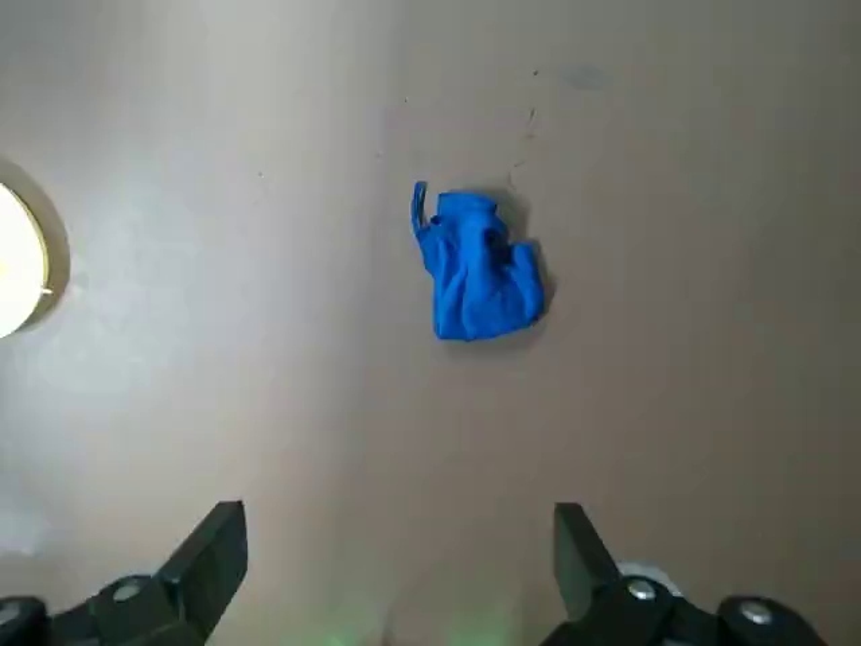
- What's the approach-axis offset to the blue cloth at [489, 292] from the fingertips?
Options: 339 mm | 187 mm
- 339 mm
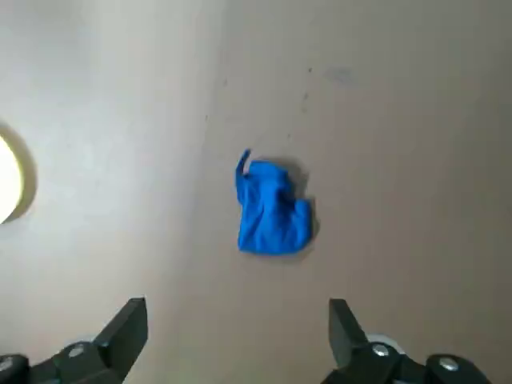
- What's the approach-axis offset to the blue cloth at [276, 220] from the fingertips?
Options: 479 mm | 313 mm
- 313 mm
